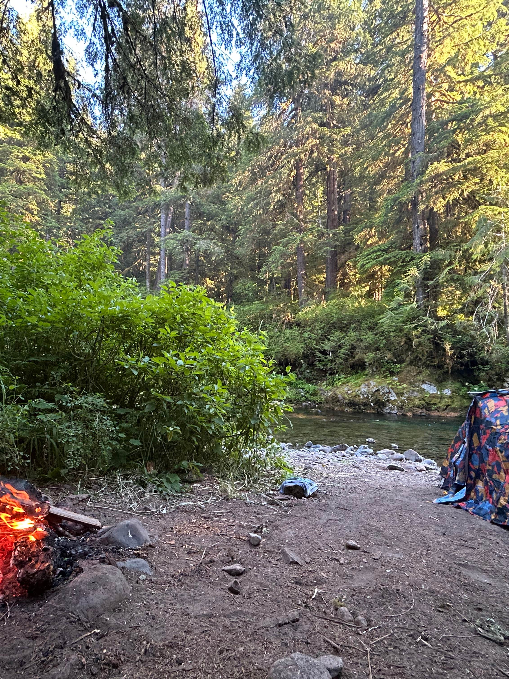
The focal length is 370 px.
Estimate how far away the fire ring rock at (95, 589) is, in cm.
176.0
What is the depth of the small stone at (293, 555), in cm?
235.7
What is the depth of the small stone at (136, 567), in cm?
209.8
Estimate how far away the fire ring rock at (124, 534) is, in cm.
237.3
